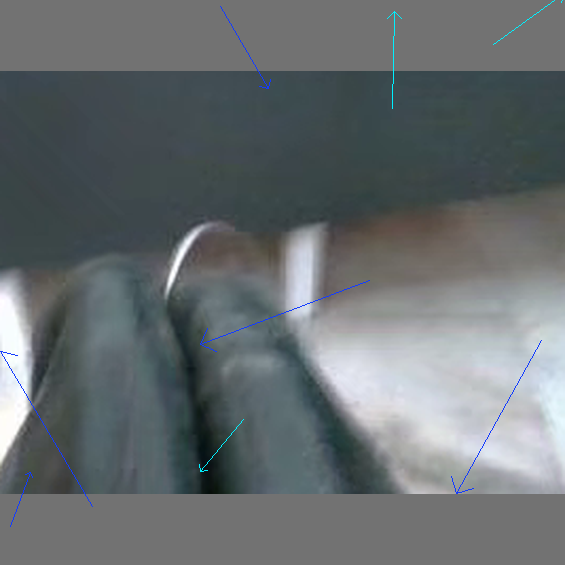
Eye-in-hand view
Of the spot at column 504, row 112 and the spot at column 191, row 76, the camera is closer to the spot at column 191, row 76.
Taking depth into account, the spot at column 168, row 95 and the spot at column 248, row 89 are 3 in apart.
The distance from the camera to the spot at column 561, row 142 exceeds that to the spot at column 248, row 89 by 6 in.
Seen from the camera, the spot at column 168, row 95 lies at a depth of 34 in.
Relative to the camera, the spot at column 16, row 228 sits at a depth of 35 in.
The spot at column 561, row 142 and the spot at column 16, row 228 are 25 in apart.
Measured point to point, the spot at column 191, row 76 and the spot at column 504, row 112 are 14 in apart.
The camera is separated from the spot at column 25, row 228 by 35 in.
